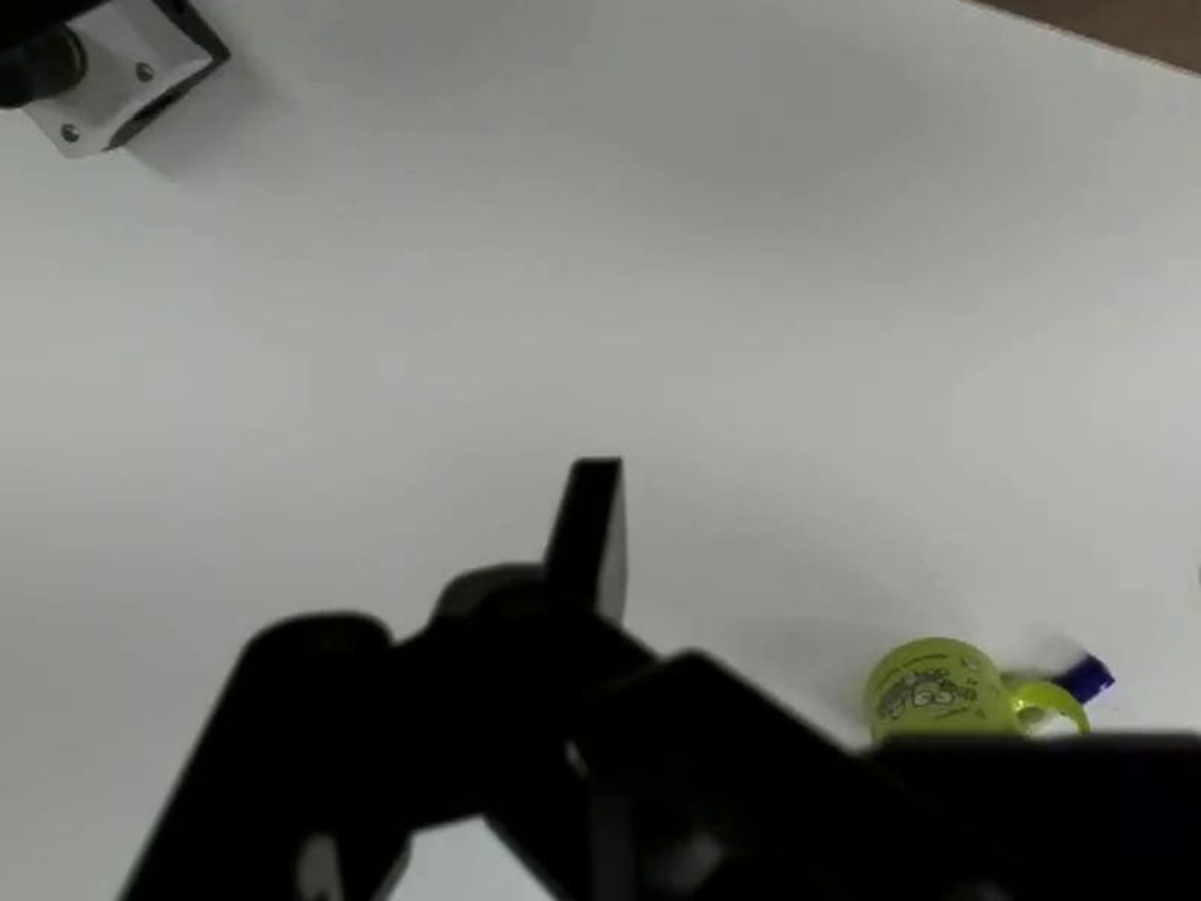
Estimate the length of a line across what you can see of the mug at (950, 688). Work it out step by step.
Actual size ≈ 11.2 cm
Edge pixels: (865, 691), (1055, 685)
Size in the image = sqrt((1055 - 865)^2 + (691 - 685)^2) = 190 px
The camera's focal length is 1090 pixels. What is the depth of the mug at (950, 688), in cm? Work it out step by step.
Depth = focal length * actual size / size in the image = 1090 * 11.2 / 190 = 64.3 cm
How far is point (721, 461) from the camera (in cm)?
61.9
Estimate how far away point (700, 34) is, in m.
0.54
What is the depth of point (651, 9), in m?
0.53
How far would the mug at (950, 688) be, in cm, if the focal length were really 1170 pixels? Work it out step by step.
Depth = focal length * actual size / size in the image = 1170 * 11.2 / 190 = 69.0 cm
